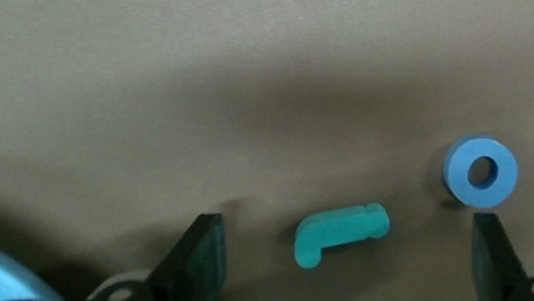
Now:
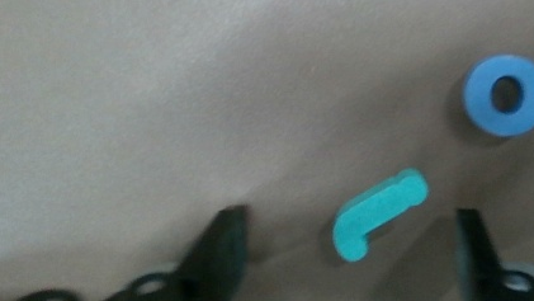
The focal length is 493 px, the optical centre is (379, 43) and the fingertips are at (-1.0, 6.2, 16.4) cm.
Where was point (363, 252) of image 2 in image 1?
[317, 262]
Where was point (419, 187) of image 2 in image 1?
[383, 222]
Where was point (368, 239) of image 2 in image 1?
[324, 252]
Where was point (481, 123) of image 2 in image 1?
[455, 191]
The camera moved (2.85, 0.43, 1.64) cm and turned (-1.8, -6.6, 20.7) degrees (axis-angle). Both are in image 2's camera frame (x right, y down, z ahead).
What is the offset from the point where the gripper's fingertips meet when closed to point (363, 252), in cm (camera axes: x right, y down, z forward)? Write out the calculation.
Same point in image 1: (317, 262)
Lens distortion: small
Without the rotation = (317, 262) rotated by (1.8, 6.6, -20.7) degrees = (451, 242)
Parallax in x = 451 - 363 = 88 px
Pixels from centre = 451 - 379 = 72 px
Depth = (focal length × move right - pixels from centre × move ahead) / parallax = (493 × 2.85 - 72 × 1.64) / 88 = (1405.05 - 118.08) / 88 = 1286.97 / 88 = 14.6 cm
Right of the camera = (x - centre x) × depth / focal length = (363 - 379) × 14.6 / 493 = -0.5 cm
Down from the camera = (y - centre y) × depth / focal length = (252 - 43) × 14.6 / 493 = 6.2 cm
From the fingertips = (right, down, depth) - fingertips = (-0.5, 6.2, 14.6) - (-1.0, 6.2, 16.4) = (0.5, 0.0, -1.8) cm
Between the fingers? yes
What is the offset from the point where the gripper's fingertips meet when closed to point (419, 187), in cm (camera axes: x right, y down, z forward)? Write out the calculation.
Same point in image 1: (383, 222)
Lens distortion: small
Without the rotation = (383, 222) rotated by (1.8, 6.6, -20.7) degrees = (499, 184)
Parallax in x = 499 - 419 = 80 px
Pixels from centre = 499 - 379 = 120 px
Depth = (focal length × move right - pixels from centre × move ahead) / parallax = (493 × 2.85 - 120 × 1.64) / 80 = (1405.05 - 196.8) / 80 = 1208.25 / 80 = 15.1 cm
Right of the camera = (x - centre x) × depth / focal length = (419 - 379) × 15.1 / 493 = 1.2 cm
Down from the camera = (y - centre y) × depth / focal length = (187 - 43) × 15.1 / 493 = 4.4 cm
From the fingertips = (right, down, depth) - fingertips = (1.2, 4.4, 15.1) - (-1.0, 6.2, 16.4) = (2.2, -1.8, -1.3) cm
Between the fingers? no
